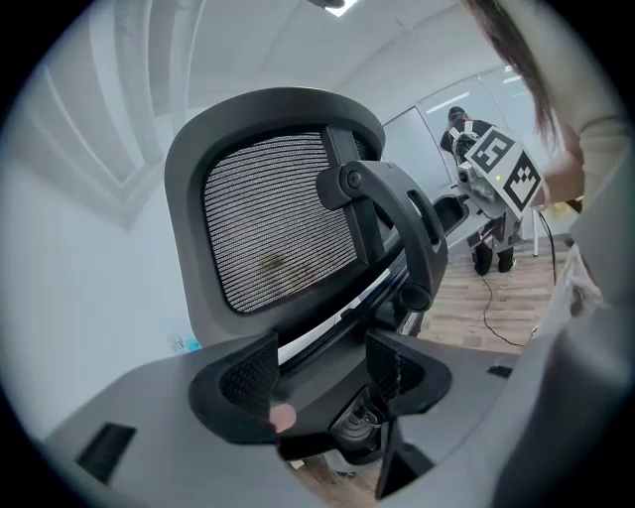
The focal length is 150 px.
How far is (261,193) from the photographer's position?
0.100 m

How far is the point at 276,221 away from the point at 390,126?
284.6 centimetres

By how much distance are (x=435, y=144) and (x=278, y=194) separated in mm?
2624

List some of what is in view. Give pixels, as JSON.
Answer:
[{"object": "mesh", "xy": [278, 234]}]

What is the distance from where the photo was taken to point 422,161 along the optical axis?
1.741 m

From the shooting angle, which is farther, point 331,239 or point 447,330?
point 447,330

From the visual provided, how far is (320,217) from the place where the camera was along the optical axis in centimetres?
11.2

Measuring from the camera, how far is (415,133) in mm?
1596

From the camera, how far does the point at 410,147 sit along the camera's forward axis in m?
1.759

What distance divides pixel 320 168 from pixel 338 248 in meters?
0.066

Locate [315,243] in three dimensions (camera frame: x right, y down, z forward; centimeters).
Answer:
(-0.3, -0.8, 11.1)

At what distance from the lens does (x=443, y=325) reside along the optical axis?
3.109 feet

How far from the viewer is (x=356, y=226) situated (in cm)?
11.5

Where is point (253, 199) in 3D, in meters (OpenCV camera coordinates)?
(-0.047, -0.039, 0.099)

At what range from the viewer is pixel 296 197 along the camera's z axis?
107 millimetres

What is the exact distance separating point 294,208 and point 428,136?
264.8cm

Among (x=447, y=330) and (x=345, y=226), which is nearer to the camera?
(x=345, y=226)
